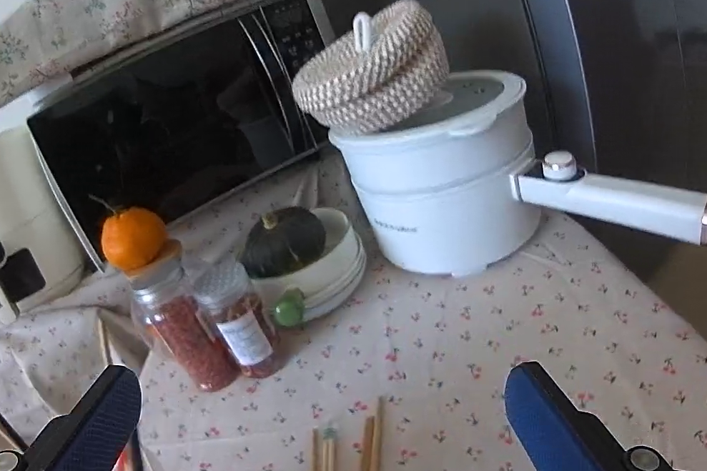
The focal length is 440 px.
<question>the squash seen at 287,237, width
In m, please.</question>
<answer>approx. 0.103 m</answer>
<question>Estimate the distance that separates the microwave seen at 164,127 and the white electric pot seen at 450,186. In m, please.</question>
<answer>approx. 0.391 m</answer>
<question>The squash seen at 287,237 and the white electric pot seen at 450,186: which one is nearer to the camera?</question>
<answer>the white electric pot</answer>
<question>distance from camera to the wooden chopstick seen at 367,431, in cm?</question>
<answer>approx. 34.8 cm</answer>
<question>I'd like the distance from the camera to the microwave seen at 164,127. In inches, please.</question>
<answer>approx. 22.4 in</answer>
